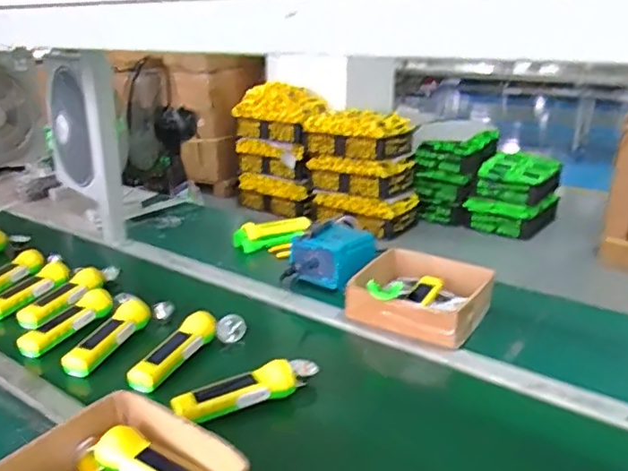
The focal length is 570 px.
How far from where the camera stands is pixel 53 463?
60.4 centimetres

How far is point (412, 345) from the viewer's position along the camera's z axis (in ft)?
3.046

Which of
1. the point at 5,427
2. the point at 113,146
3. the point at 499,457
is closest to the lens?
the point at 5,427

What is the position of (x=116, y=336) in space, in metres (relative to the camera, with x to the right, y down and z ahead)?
(-0.313, 0.160, 0.896)

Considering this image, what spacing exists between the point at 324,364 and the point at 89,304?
17.25 inches

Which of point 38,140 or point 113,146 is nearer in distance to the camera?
point 113,146

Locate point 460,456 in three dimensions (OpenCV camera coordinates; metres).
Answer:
(0.239, 0.360, 0.949)

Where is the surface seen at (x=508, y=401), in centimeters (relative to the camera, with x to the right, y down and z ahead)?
(31.2, 26.8, 94.0)

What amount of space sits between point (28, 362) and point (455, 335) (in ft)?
2.228

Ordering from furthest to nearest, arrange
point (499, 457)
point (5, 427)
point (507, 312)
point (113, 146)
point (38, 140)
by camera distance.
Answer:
point (38, 140), point (113, 146), point (507, 312), point (499, 457), point (5, 427)

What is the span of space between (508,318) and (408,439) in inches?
10.60

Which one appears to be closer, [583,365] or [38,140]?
[583,365]

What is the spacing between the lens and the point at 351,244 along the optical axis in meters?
1.120

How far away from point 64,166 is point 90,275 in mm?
656

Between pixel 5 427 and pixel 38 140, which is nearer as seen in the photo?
pixel 5 427

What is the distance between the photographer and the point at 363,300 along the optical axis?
95.8cm

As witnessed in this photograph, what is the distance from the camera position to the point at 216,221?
5.065 feet

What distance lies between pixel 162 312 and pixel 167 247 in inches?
16.12

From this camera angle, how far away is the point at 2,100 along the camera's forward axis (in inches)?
68.92

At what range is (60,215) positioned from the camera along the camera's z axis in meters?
1.625

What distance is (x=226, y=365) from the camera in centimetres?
92.5

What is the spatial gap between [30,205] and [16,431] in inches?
40.06

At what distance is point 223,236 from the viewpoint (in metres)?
1.520
